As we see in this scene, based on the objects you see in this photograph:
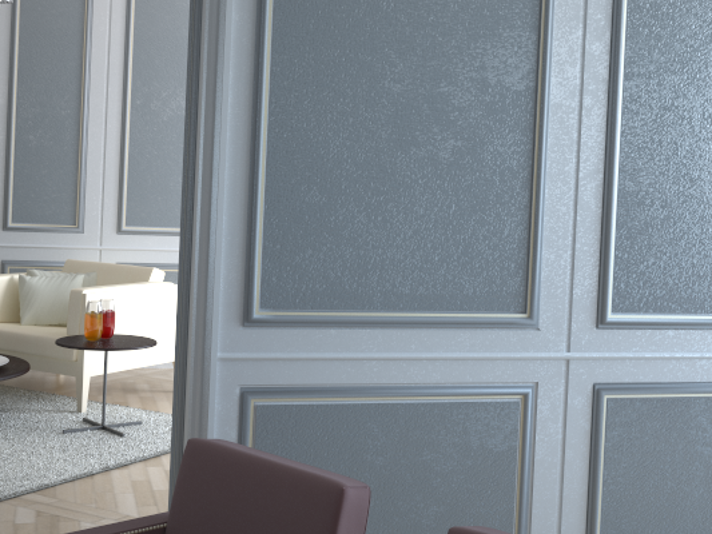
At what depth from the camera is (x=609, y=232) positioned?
330 cm

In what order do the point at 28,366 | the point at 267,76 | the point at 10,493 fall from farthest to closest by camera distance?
the point at 28,366 > the point at 10,493 > the point at 267,76

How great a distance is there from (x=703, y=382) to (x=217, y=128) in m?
1.59

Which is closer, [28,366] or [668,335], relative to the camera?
[668,335]

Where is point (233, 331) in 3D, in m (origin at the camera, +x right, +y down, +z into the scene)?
(-0.31, 0.16, 3.09)

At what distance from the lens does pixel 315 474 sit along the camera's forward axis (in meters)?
2.08

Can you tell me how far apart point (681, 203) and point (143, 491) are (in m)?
2.12

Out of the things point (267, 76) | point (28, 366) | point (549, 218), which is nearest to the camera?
point (267, 76)

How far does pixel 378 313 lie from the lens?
317 centimetres

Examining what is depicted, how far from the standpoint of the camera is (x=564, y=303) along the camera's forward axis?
10.8ft

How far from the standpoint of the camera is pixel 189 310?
3.13 m

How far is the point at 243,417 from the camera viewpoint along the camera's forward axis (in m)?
3.11

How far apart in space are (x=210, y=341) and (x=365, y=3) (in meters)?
0.97

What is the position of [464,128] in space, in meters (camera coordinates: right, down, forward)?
(0.29, -0.38, 3.19)

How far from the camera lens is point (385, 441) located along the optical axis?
3213 mm

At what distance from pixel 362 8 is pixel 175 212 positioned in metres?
3.71

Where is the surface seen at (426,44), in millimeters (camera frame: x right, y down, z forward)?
(189, -596, 3139)

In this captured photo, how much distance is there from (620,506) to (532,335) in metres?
0.58

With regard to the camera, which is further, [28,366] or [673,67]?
[28,366]

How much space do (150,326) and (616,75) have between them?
125 inches

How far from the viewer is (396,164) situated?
3150mm

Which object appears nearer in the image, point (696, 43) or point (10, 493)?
point (696, 43)

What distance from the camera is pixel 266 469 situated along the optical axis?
2157 millimetres
